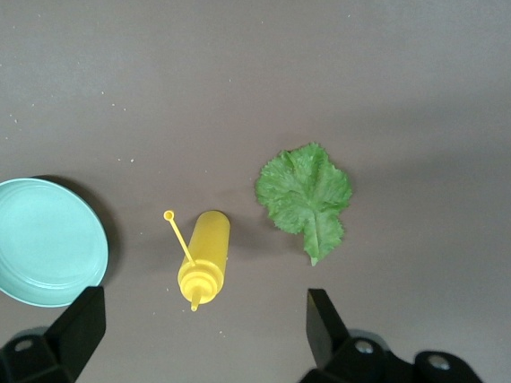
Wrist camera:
Toward the lettuce leaf, the yellow squeeze bottle must move in the image in this vertical direction: up.
The gripper is, relative to the mint-green plate @ (38,245) in this image, on the right.
Pushing the yellow squeeze bottle to the mint-green plate @ (38,245) moves it, in depth from the camera, farther
Shifting the mint-green plate @ (38,245) onto where the lettuce leaf @ (304,193) is means going, along the camera's axes, 378 mm right, 80 mm up and 50 mm back.
In image coordinates, the yellow squeeze bottle lies on the following side of the gripper: left.
